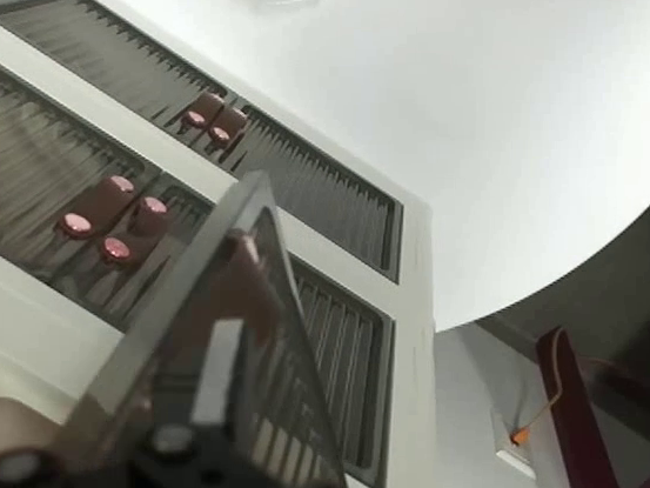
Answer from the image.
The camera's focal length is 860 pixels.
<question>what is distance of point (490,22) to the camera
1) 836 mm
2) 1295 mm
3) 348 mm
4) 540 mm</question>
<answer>1)</answer>
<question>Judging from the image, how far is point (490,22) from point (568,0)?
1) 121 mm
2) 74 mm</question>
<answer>2)</answer>
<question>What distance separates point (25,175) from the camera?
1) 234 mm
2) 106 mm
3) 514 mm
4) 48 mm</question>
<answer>3)</answer>
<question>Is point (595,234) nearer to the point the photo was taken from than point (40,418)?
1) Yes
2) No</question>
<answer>2)</answer>
